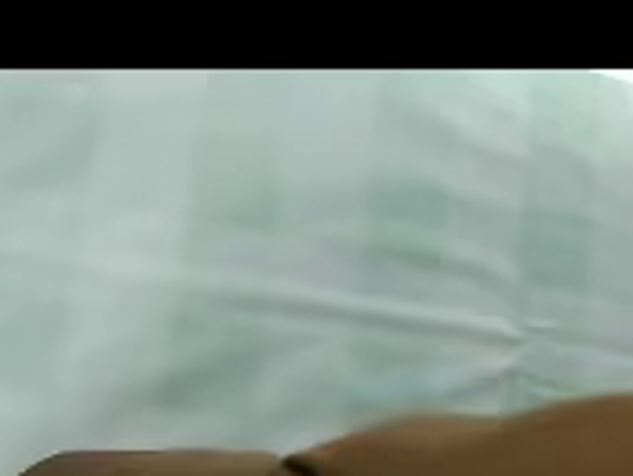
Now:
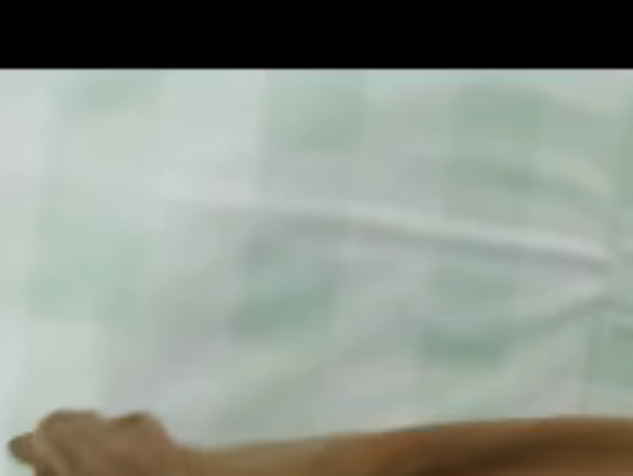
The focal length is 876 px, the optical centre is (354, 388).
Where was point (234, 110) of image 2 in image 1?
[149, 186]
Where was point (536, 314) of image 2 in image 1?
[450, 384]
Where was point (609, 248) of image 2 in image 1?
[515, 322]
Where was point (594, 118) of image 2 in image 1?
[493, 201]
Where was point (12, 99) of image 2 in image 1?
out of view
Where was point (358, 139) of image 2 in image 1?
[271, 216]
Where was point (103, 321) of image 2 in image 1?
[11, 392]
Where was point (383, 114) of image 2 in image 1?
[295, 193]
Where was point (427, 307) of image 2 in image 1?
[343, 377]
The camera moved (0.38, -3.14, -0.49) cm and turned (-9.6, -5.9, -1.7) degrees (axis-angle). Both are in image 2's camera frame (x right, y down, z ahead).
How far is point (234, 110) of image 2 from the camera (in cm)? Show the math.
In image 1: (149, 186)
Lens distortion: small
Without the rotation = (149, 186) rotated by (9.6, 5.9, 1.7) degrees = (242, 24)
Parallax in y = 24 − 110 = -86 px
Pixels from centre = 24 − 388 = -364 px
Depth = (focal length × move down − pixels from centre × move ahead) / parallax = (876 × (-3.14) − (-364) × (-0.49)) / (-86) = (-2750.64 − 178.36) / (-86) = -2929 / (-86) = 34.1 cm
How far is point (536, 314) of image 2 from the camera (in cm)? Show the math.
In image 1: (450, 384)
Lens distortion: small
Without the rotation = (450, 384) rotated by (9.6, 5.9, 1.7) degrees = (547, 239)
Parallax in y = 239 − 314 = -75 px
Pixels from centre = 239 − 388 = -149 px
Depth = (focal length × move down − pixels from centre × move ahead) / parallax = (876 × (-3.14) − (-149) × (-0.49)) / (-75) = (-2750.64 − 73.01) / (-75) = -2823.65 / (-75) = 37.6 cm
